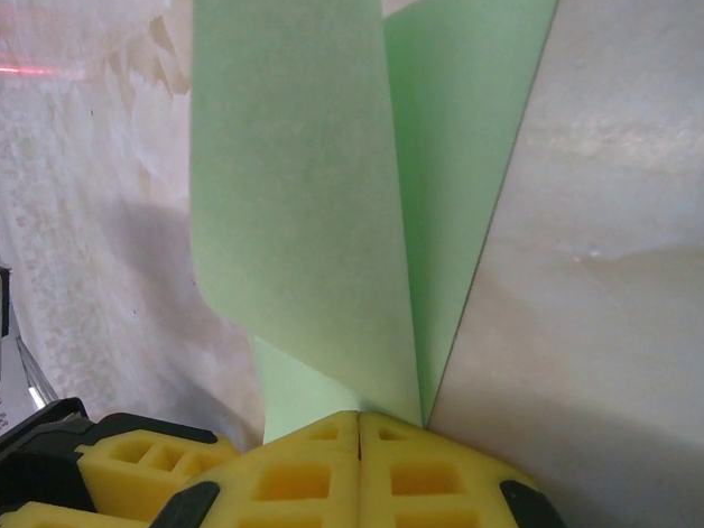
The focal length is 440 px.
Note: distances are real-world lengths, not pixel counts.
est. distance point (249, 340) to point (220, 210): 5.1 centimeters
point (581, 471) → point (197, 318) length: 11.8 centimeters
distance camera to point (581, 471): 6.1 centimeters
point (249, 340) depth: 12.3 centimeters
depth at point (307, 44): 6.7 centimeters
